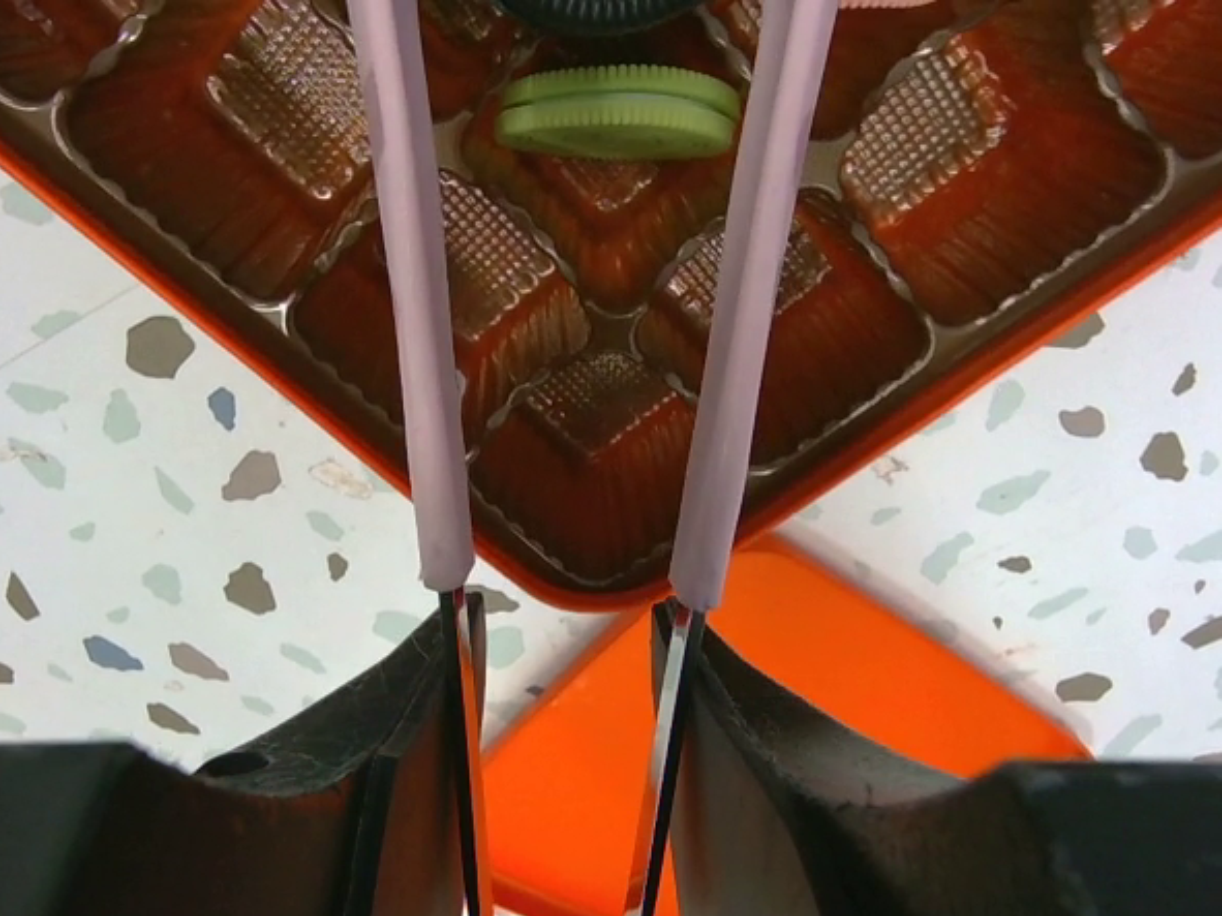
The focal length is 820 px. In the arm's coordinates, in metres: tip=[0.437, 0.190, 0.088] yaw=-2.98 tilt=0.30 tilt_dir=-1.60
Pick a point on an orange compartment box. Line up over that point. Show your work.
Orange compartment box: pixel (1018, 154)
Going straight down, the gripper lands at: (561, 500)
Offset right in the image ≈ 0.090 m
Offset up in the image ≈ 0.068 m
Image right, in the arm's axes = (cos(yaw), sin(yaw)) = (cos(-2.98), sin(-2.98)) = (-0.987, -0.161)
Image up, in the arm's axes = (-sin(yaw), cos(yaw)) = (0.161, -0.987)
Move = offset right × image right + offset up × image up = 0.090 × (-0.987, -0.161) + 0.068 × (0.161, -0.987) = (-0.078, -0.082) m
Target = tip + move = (0.437, 0.190) + (-0.078, -0.082) = (0.359, 0.108) m
Length of the move = √((-0.078)² + (-0.082)²) = 0.113 m
Lined up before the move (within 0.02 m)? 0.113 ≥ 0.02, so no
